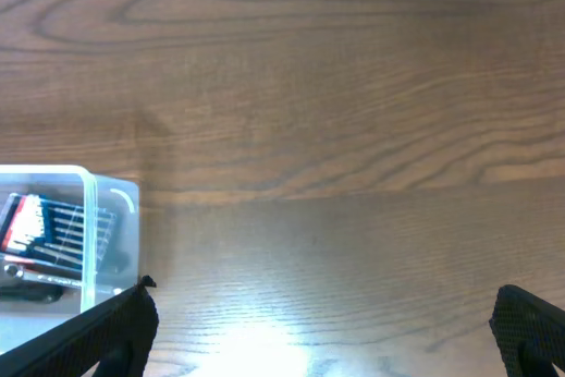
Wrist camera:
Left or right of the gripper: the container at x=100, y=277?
left

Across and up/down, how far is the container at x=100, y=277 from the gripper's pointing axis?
22.5 cm left / 16.1 cm down

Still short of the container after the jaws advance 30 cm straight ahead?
No

